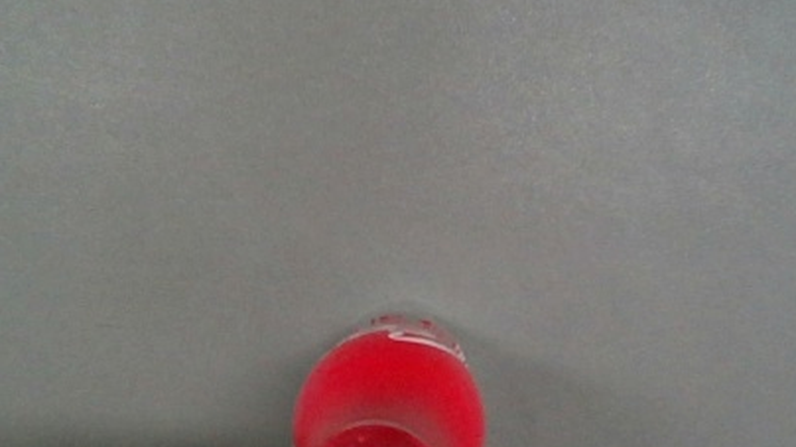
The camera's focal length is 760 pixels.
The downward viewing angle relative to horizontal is 87 degrees.
